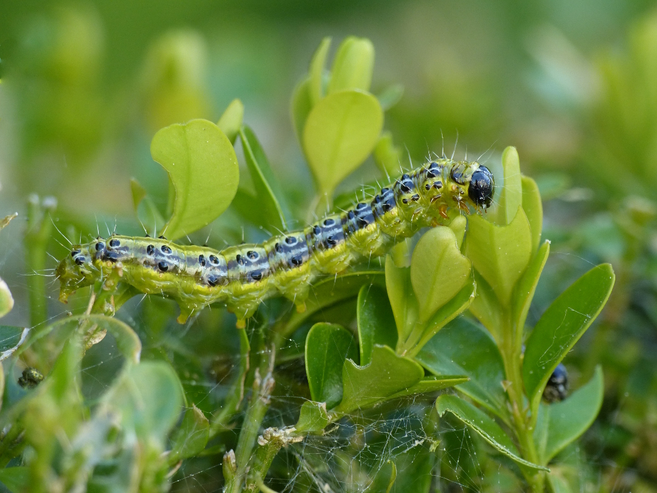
From this vantage point, how far off is the boxwood leaf at pixel (564, 328)? Answer in a sentence. From where the picture was taken, the boxwood leaf at pixel (564, 328) is about 6.6 centimeters away.
